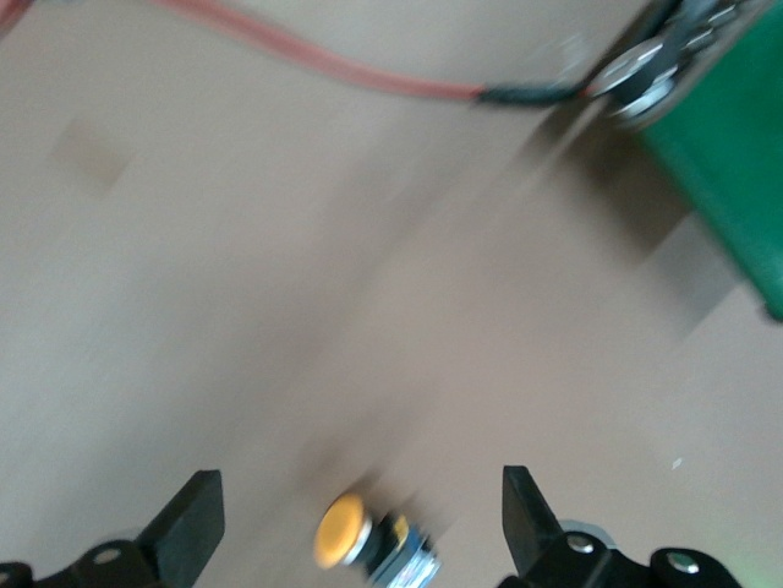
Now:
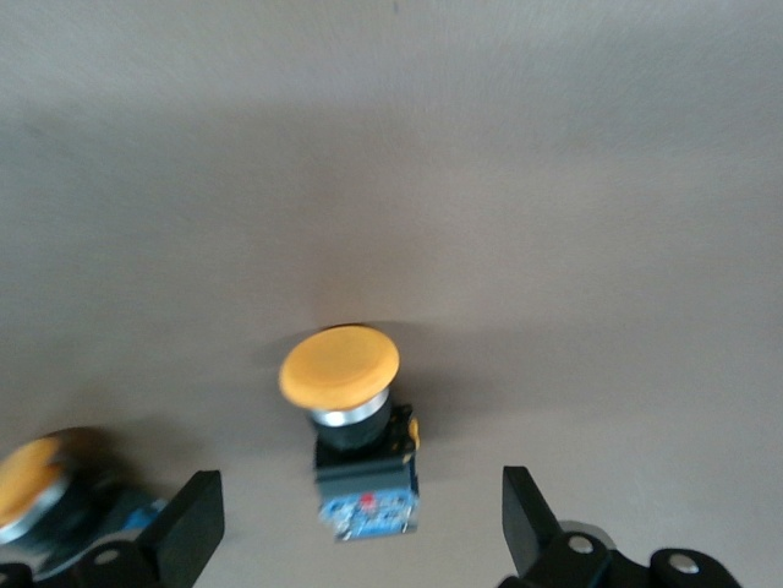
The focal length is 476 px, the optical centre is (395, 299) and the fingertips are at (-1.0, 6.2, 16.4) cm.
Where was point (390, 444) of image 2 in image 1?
[389, 543]
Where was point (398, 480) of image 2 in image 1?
[406, 556]
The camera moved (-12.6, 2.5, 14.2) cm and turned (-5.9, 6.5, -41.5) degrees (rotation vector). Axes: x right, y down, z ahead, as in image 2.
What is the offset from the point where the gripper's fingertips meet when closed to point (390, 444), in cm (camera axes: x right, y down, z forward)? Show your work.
In image 1: (389, 543)
Lens distortion: small
With the camera's turn undone = (389, 543) rotated by (5.9, -6.5, 41.5) degrees = (199, 412)
Shift in x = 199 − 390 = -191 px
Pixels from centre = 199 − 395 = -196 px
Depth = (focal length × move right − pixels from centre × move ahead) / shift = (476 × (-12.6) − (-196) × 14.2) / (-191) = (-5997.6 − (-2783.2)) / (-191) = -3214.4 / (-191) = 16.8 cm
Right of the camera = (x − centre x) × depth / focal length = (390 − 395) × 16.8 / 476 = -0.2 cm
Down from the camera = (y − centre y) × depth / focal length = (444 − 299) × 16.8 / 476 = 5.1 cm
From the fingertips = (right, down, depth) − fingertips = (-0.2, 5.1, 16.8) − (-1.0, 6.2, 16.4) = (0.8, -1.1, 0.4) cm
Is that point where the fingertips would close? maybe
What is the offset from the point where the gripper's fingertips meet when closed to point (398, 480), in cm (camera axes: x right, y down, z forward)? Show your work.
In image 1: (406, 556)
Lens distortion: small
With the camera's turn undone = (406, 556) rotated by (5.9, -6.5, 41.5) degrees = (204, 431)
Shift in x = 204 − 398 = -194 px
Pixels from centre = 204 − 395 = -191 px
Depth = (focal length × move right − pixels from centre × move ahead) / shift = (476 × (-12.6) − (-191) × 14.2) / (-194) = (-5997.6 − (-2712.2)) / (-194) = -3285.4 / (-194) = 16.9 cm
Right of the camera = (x − centre x) × depth / focal length = (398 − 395) × 16.9 / 476 = 0.1 cm
Down from the camera = (y − centre y) × depth / focal length = (480 − 299) × 16.9 / 476 = 6.4 cm
From the fingertips = (right, down, depth) − fingertips = (0.1, 6.4, 16.9) − (-1.0, 6.2, 16.4) = (1.1, 0.2, 0.5) cm
Is that point where the fingertips would close? maybe
